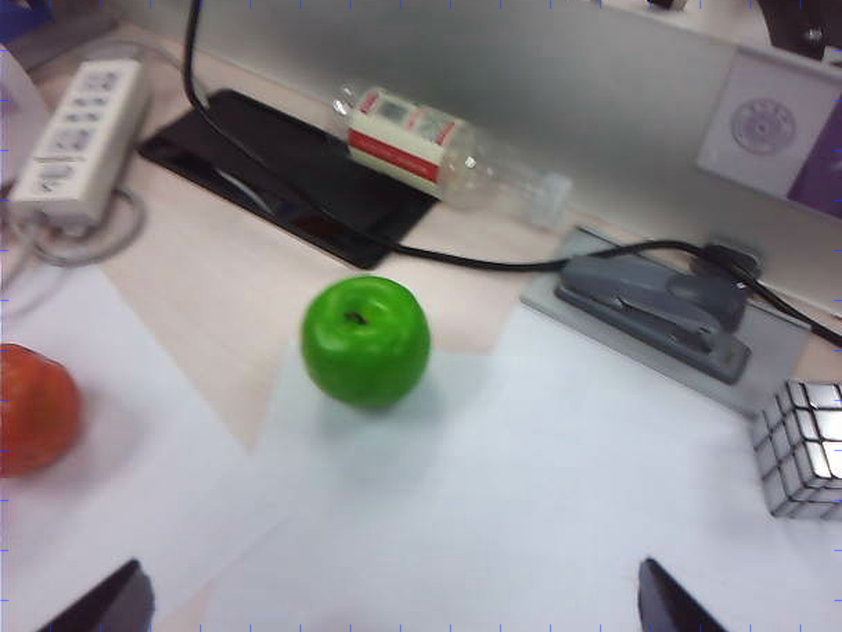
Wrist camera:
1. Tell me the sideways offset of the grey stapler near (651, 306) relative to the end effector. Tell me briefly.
Estimate: 13.6 centimetres to the right.
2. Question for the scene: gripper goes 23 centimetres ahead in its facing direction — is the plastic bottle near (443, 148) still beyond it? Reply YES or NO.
YES
